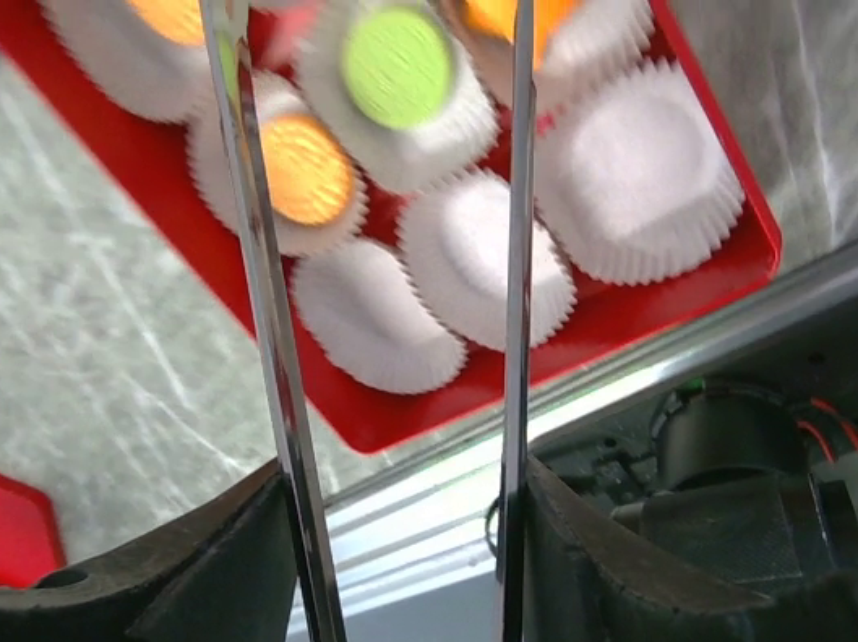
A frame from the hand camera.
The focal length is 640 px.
- Is the orange swirl cookie at column 307, row 162 to the right of the tool center point of the end effector? (yes/no)
- no
- The green cookie at column 396, row 57 doesn't move. Which direction in the frame, up or down, does the orange swirl cookie at column 307, row 162 have to travel to reach it?
- up
